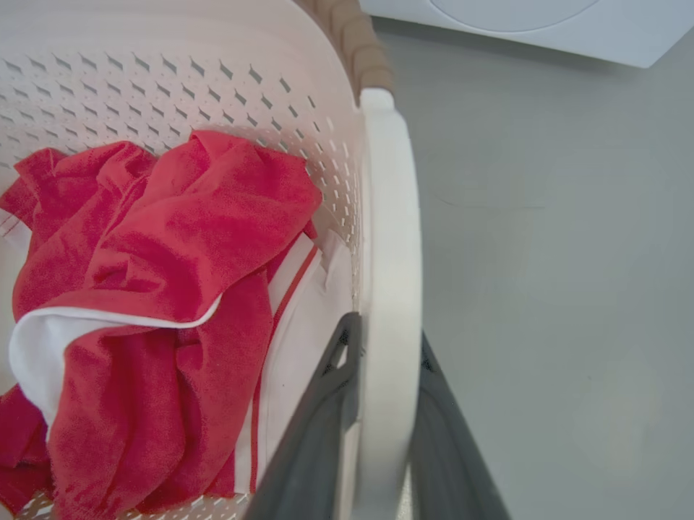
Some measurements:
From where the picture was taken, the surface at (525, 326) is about 23 centimetres away.
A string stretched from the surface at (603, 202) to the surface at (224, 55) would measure 25 centimetres.
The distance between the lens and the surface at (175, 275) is 17 centimetres.
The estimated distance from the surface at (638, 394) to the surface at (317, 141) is 25 centimetres.
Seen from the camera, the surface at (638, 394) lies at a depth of 21 centimetres.
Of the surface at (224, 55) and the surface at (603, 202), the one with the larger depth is the surface at (603, 202).
